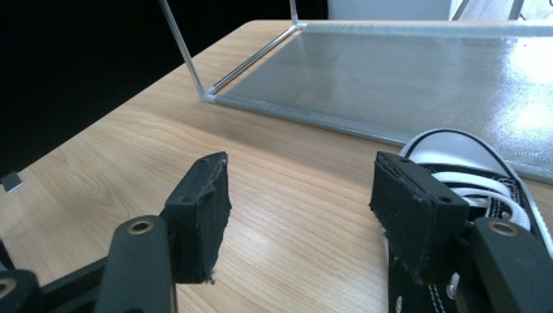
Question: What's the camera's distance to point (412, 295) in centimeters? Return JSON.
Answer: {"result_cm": 16.2}

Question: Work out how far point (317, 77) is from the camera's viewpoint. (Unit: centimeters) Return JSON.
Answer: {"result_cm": 40.4}

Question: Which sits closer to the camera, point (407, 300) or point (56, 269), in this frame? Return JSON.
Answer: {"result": "point (407, 300)"}

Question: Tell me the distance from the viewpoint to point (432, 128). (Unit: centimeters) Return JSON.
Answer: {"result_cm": 28.1}

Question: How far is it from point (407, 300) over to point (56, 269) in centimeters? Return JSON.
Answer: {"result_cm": 30.7}

